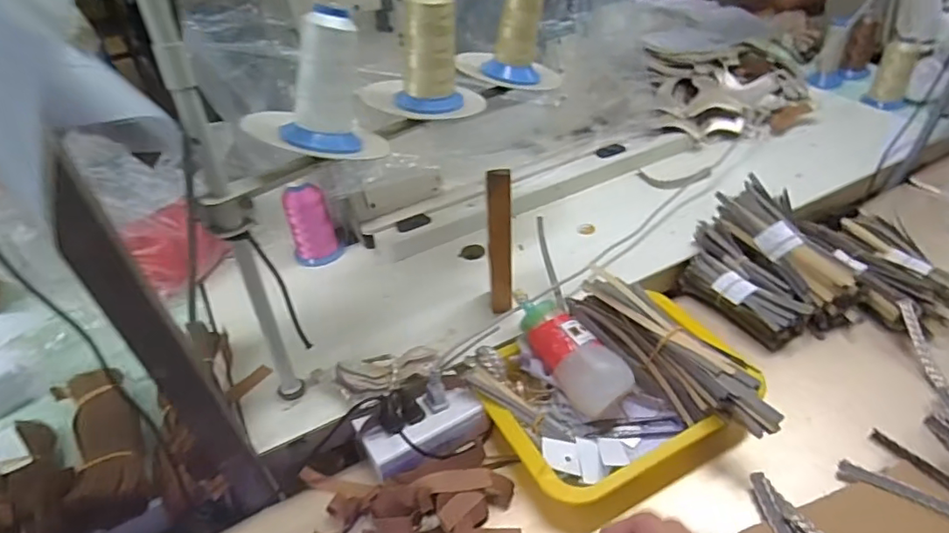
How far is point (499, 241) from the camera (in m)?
0.603
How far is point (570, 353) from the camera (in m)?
0.574
